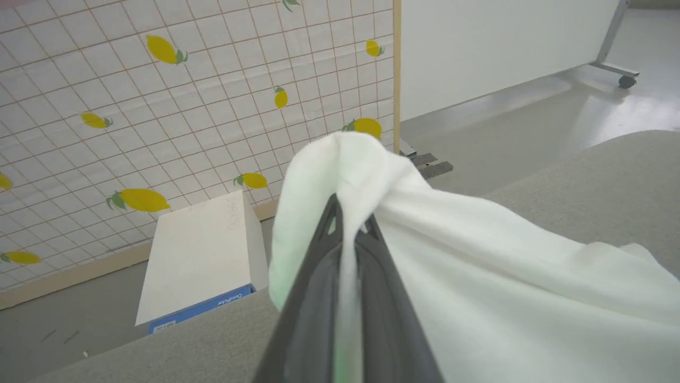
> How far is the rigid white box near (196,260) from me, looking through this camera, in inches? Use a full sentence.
The rigid white box near (196,260) has a depth from the camera of 21.6 inches.
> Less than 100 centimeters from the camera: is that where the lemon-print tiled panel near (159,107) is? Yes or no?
yes
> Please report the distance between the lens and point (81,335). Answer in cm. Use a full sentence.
From the viewpoint of this photo, point (81,335) is 60.3 centimeters away.
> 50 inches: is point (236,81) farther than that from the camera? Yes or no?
no
